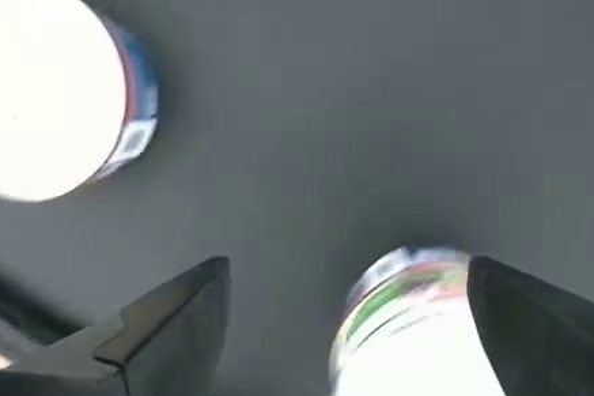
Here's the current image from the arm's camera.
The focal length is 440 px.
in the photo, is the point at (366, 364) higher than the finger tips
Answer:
no
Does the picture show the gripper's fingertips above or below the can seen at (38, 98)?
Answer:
below
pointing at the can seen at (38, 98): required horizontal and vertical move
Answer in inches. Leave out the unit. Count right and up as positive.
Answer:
(-4.6, 1.4)
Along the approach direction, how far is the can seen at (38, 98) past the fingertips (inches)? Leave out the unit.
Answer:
3.2
